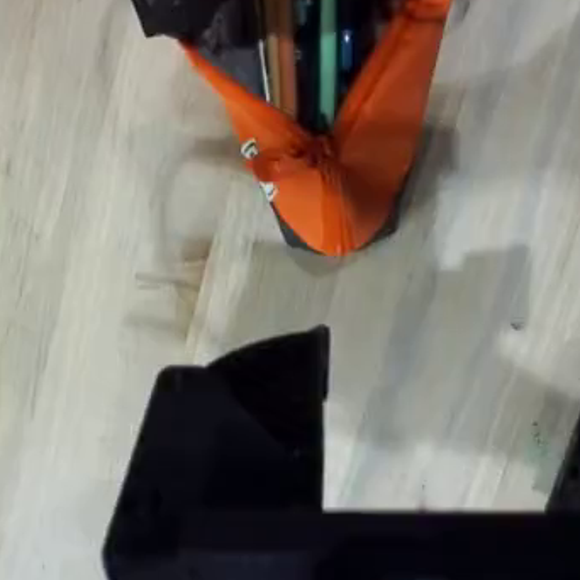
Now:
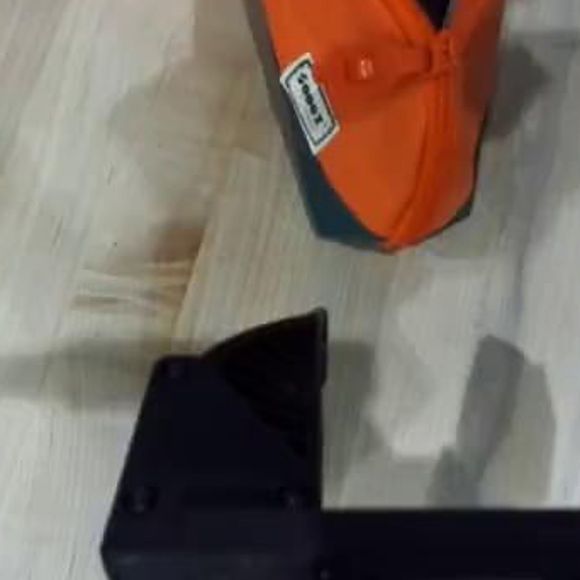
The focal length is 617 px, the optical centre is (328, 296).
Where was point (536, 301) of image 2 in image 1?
[445, 289]
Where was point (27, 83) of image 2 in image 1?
[94, 139]
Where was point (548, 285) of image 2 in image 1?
[456, 278]
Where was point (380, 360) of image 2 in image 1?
[328, 328]
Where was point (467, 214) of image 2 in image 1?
[394, 229]
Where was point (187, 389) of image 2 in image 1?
on the gripper
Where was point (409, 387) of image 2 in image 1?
[346, 346]
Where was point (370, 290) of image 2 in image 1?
[323, 281]
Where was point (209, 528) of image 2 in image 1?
on the gripper
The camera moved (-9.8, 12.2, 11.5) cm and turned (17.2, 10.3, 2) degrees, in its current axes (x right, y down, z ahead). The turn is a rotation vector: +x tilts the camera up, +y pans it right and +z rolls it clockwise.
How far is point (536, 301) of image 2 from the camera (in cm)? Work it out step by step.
In image 1: (445, 289)
Lens distortion: small
Corrected for the turn = (445, 289) rotated by (-17.2, -10.3, -2) degrees = (337, 476)
Parallax in x = 337 - 536 = -199 px
Pixels from centre = 337 - 328 = 9 px
Depth = (focal length * move right - pixels from centre * move ahead) / parallax = (617 * (-9.8) - 9 * 11.5) / (-199) = (-6046.6 - 103.5) / (-199) = -6150.1 / (-199) = 30.9 cm
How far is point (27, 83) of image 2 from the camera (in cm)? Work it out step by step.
In image 1: (94, 139)
Lens distortion: small
Corrected for the turn = (94, 139) rotated by (-17.2, -10.3, -2) degrees = (-37, 333)
Parallax in y = 333 - 83 = 250 px
Pixels from centre = 333 - 296 = 37 px
Depth = (focal length * move down - pixels from centre * move ahead) / parallax = (617 * 12.2 - 37 * 11.5) / 250 = (7527.4 - 425.5) / 250 = 7101.9 / 250 = 28.4 cm
